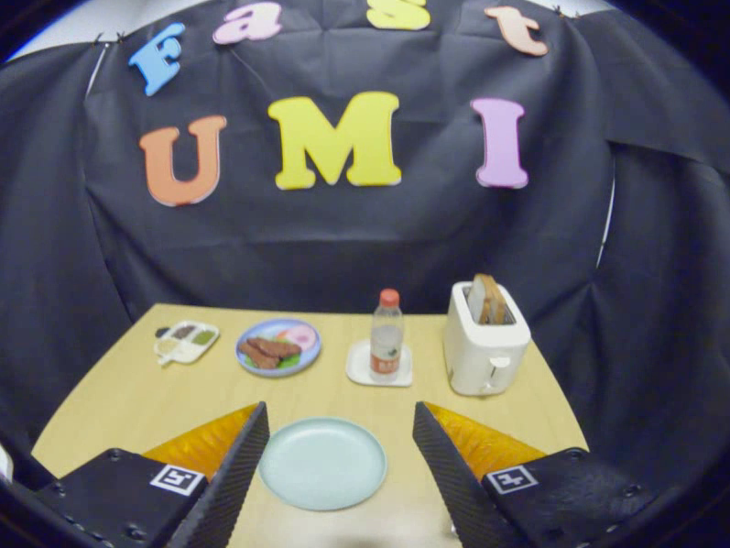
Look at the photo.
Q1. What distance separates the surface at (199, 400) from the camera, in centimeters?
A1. About 49.3 cm from the camera.

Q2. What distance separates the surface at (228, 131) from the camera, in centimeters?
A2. About 72.1 cm from the camera.

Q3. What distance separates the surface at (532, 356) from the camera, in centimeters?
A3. About 60.8 cm from the camera.

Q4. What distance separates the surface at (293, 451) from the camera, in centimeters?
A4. About 40.1 cm from the camera.

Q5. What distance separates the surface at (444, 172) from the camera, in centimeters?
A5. About 75.5 cm from the camera.

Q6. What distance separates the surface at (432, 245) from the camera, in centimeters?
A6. About 83.5 cm from the camera.

